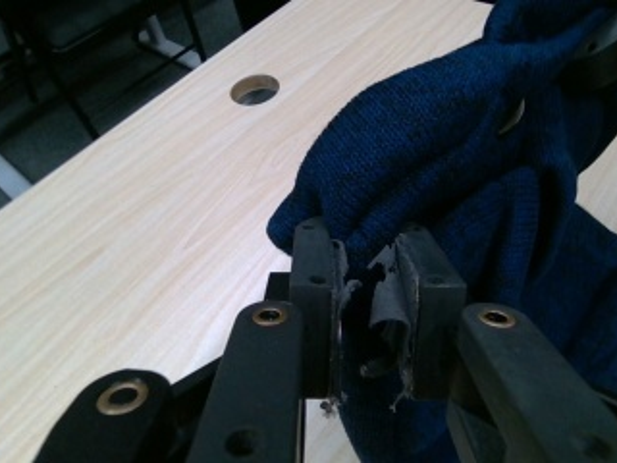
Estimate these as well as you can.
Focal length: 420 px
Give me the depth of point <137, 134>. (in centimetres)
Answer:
around 41 cm
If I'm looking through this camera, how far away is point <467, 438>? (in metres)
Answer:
around 0.06 m
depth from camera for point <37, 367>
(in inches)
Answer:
around 11 in
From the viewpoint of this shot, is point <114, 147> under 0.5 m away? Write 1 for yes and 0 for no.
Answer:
1
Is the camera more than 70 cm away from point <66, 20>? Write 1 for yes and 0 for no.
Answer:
1
